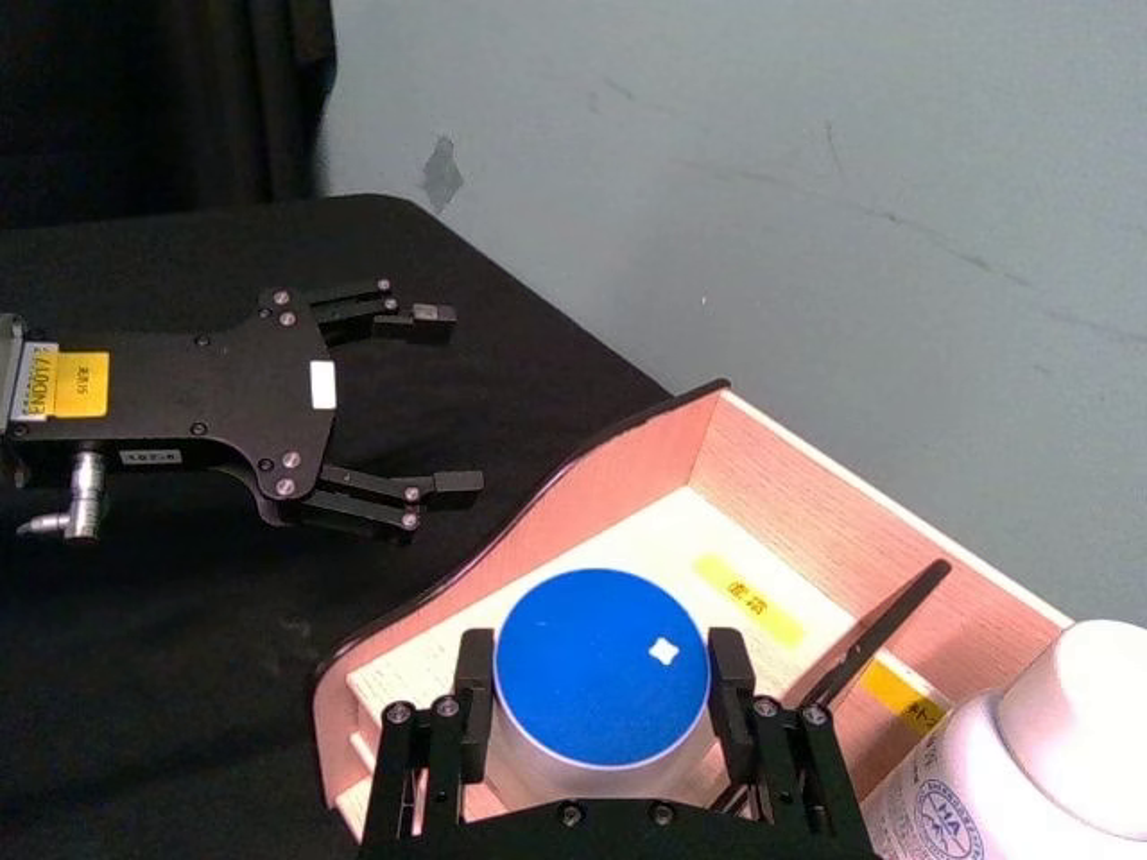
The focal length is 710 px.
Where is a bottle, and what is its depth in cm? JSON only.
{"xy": [1033, 771], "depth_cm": 14.2}
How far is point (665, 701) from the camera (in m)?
0.15
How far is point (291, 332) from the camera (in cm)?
26.1
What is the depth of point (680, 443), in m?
0.30
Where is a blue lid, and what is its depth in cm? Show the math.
Position in the image: (599, 658)
Edges: (495, 668), (707, 668)
Size in pixels = 707 - 495 = 212 px
Actual size ≈ 4.5 cm
Distance = focal length * actual size / size in pixels = 710 * 4.5 / 212 = 15.1 cm
